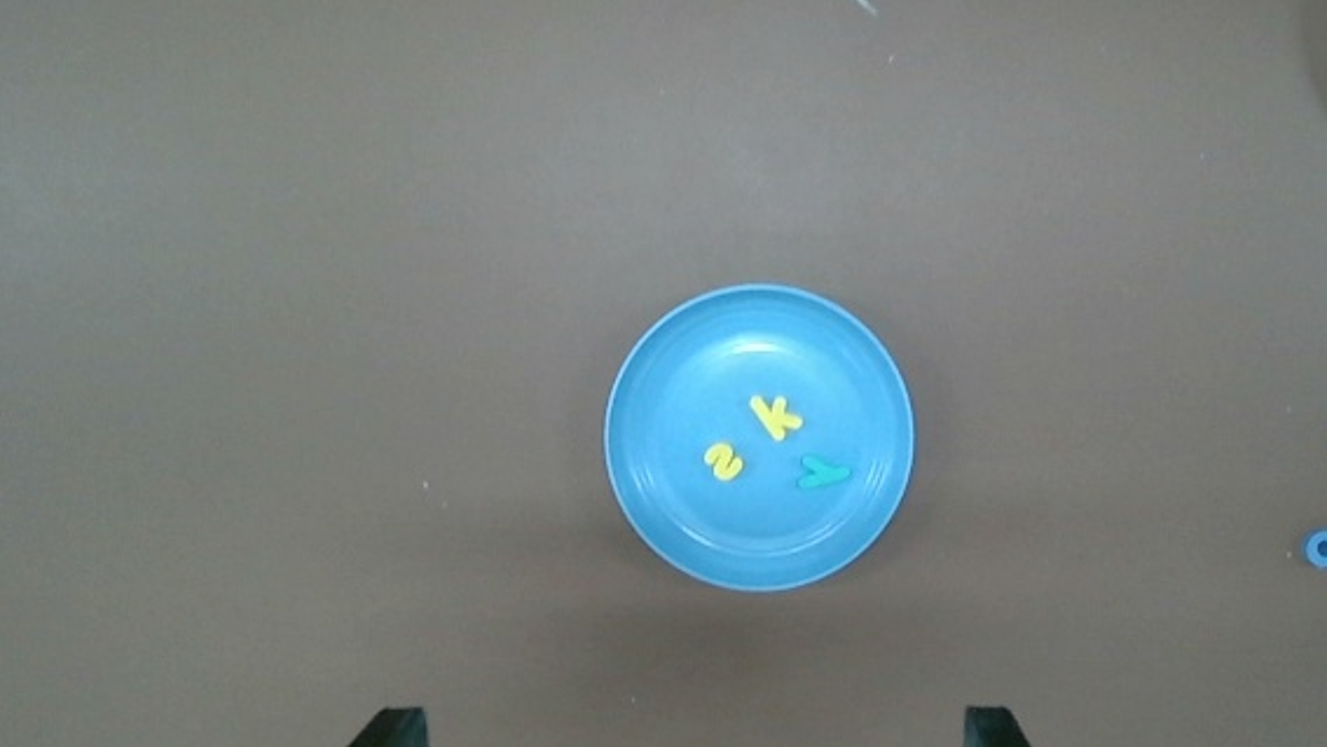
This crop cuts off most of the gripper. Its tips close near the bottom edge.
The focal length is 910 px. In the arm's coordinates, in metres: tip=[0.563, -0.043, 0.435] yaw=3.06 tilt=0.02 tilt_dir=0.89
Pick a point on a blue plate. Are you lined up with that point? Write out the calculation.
Blue plate: at (761, 422)
Where the gripper would land: (748, 411)
Offset right in the picture ≈ 0.009 m
Offset up in the picture ≈ -0.007 m
Picture right, in the arm's axes = (cos(yaw), sin(yaw)) = (cos(3.06), sin(3.06)) = (-0.997, 0.082)
Picture up, in the arm's axes = (-sin(yaw), cos(yaw)) = (-0.082, -0.997)
Move = offset right * picture right + offset up * picture up = 0.009 * (-0.997, 0.082) + (-0.007) * (-0.082, -0.997) = (-0.008, 0.008) m
Goal = tip + move = (0.563, -0.043) + (-0.008, 0.008) = (0.555, -0.035) m
Length of the move = sqrt((-0.008)^2 + 0.008^2) = 0.011 m
Lined up (within 0.02 m)? 0.011 < 0.02, so yes
